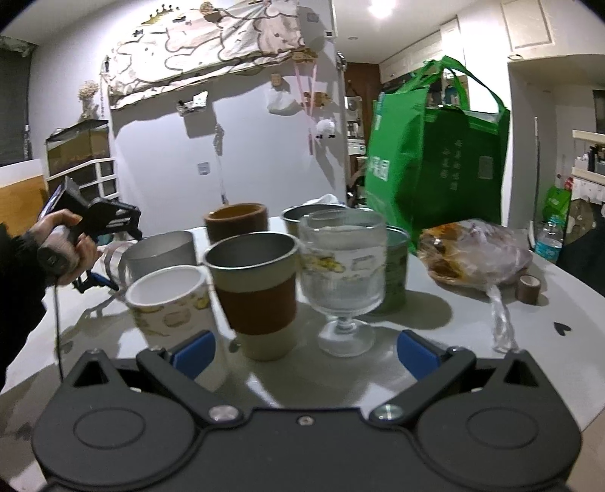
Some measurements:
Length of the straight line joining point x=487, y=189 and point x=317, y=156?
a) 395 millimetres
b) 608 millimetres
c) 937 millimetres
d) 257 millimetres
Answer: c
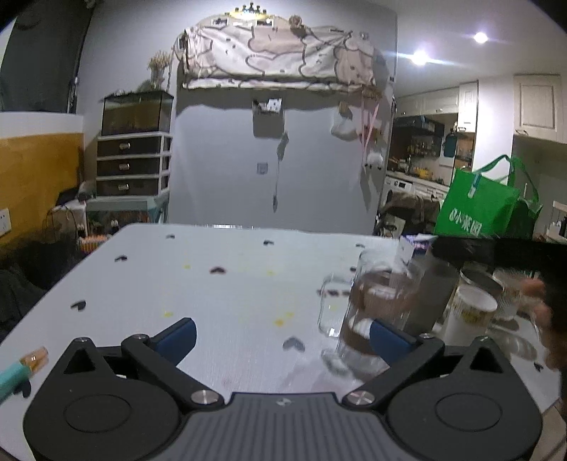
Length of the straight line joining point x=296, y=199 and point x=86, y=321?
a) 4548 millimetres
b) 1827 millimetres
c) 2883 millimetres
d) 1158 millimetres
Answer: d
